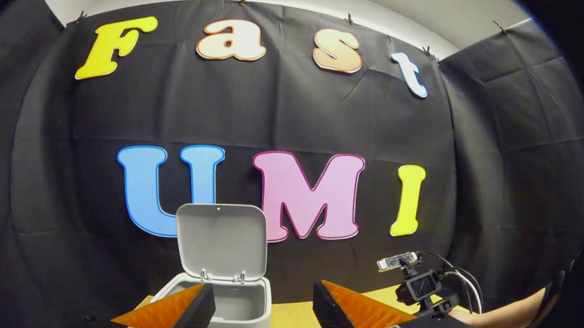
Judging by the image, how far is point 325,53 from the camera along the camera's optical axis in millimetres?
715

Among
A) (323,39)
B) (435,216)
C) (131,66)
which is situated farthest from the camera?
(435,216)

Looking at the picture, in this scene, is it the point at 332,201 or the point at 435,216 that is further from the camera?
the point at 435,216

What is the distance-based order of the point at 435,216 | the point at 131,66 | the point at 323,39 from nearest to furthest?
the point at 131,66
the point at 323,39
the point at 435,216

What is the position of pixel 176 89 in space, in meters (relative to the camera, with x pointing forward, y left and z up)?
(0.576, 0.339, 0.266)

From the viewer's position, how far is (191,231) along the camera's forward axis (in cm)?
41.4

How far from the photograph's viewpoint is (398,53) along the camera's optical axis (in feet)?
2.538

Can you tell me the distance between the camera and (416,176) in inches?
30.16

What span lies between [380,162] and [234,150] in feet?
1.579

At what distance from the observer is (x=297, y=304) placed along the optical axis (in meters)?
0.688

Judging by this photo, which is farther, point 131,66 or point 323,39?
point 323,39

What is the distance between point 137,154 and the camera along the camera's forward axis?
21.22 inches

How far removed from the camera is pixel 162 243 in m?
0.567

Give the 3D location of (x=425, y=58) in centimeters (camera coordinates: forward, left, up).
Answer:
(81.7, -65.4, 58.2)

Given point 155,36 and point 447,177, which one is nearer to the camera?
point 155,36

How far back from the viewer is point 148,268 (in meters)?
0.558

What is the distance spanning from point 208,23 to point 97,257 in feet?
3.367

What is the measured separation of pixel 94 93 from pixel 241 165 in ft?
1.969

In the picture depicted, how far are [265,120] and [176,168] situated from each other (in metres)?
0.306

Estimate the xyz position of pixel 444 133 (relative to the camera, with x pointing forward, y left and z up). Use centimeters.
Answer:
(80.2, -66.6, 16.5)

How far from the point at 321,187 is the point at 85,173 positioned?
0.780m

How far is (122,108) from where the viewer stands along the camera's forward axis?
527mm

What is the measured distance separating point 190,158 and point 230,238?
0.984 feet
